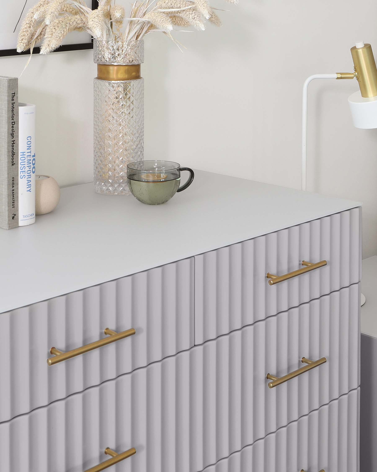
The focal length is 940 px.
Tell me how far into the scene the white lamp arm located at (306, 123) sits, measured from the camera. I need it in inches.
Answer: I'd estimate 78.8 in.
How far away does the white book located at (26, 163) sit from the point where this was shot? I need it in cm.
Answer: It's 149.9 cm away.
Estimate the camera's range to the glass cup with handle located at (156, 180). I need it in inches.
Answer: I'd estimate 63.0 in.
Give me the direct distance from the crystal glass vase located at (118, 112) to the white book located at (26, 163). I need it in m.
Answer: The distance is about 0.244 m.
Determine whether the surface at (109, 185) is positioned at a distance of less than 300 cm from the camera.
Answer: Yep
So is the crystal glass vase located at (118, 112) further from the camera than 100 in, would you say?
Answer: Nope
